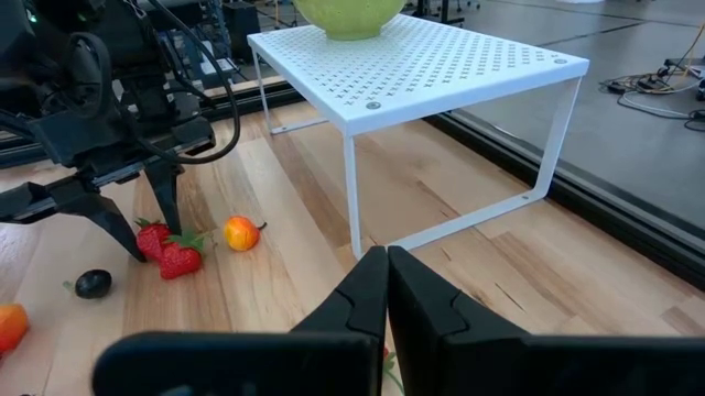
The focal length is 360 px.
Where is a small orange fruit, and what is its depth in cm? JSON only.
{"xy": [240, 231], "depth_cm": 32.6}
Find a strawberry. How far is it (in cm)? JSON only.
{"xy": [152, 235], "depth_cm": 31.9}
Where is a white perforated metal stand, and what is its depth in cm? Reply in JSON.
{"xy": [434, 67], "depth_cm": 30.2}
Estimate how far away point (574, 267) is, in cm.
29.3
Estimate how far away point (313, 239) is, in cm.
34.1
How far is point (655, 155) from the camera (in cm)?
209.3
